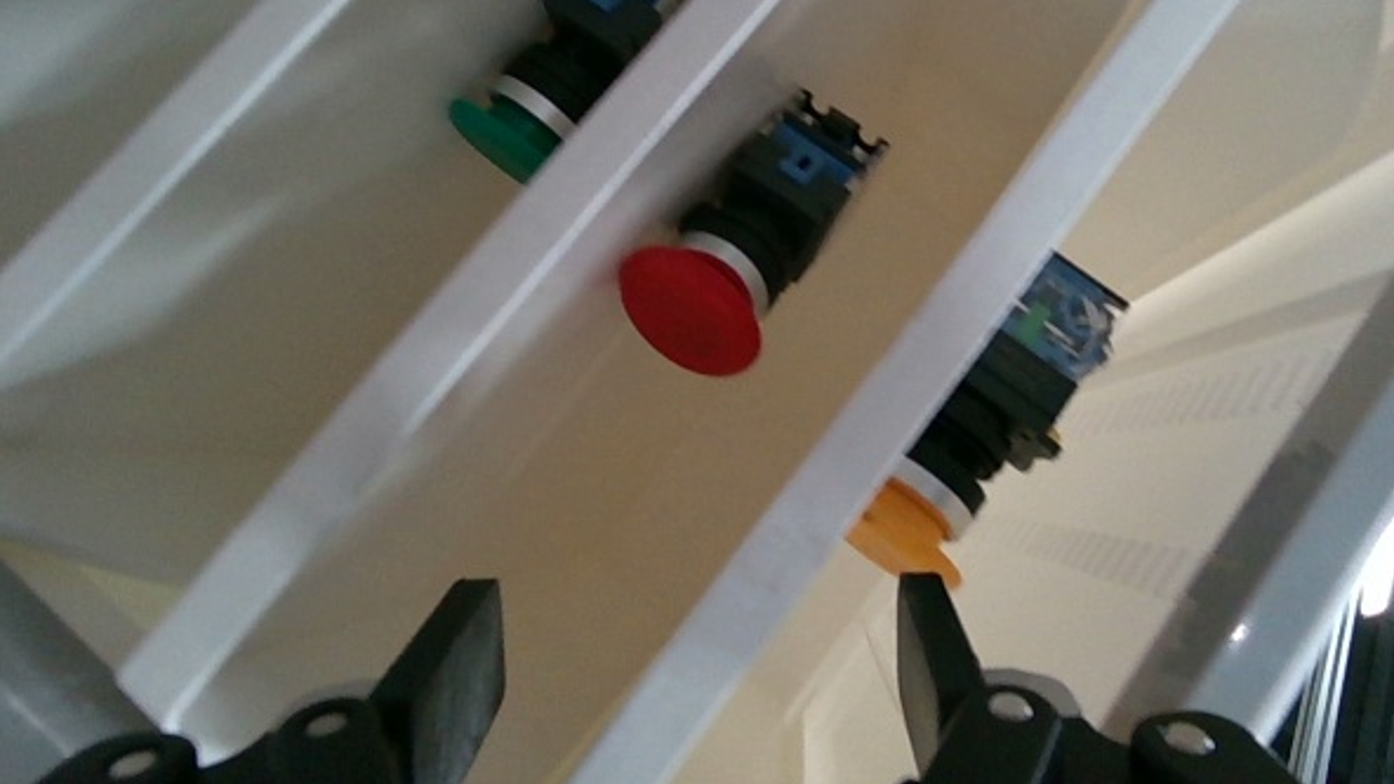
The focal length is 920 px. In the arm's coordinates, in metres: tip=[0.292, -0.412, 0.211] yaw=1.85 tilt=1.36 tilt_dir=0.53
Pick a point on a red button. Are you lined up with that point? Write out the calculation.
Red button: at (688, 300)
Where the gripper would land if lowered vertically: (227, 201)
Gap right in the picture ≈ 0.045 m
Gap up in the picture ≈ -0.031 m
Picture right, in the arm's axes = (cos(yaw), sin(yaw)) = (cos(1.85), sin(1.85)) = (-0.276, 0.961)
Picture up, in the arm's axes = (-sin(yaw), cos(yaw)) = (-0.961, -0.276)
Move = gap right × picture right + gap up × picture up = 0.045 × (-0.276, 0.961) + (-0.031) × (-0.961, -0.276) = (0.017, 0.052) m
New position = tip + move = (0.292, -0.412) + (0.017, 0.052) = (0.309, -0.360) m
Distance to move = √(0.017² + 0.052²) = 0.055 m
Lined up (within 0.02 m)? 0.055 ≥ 0.02, so no
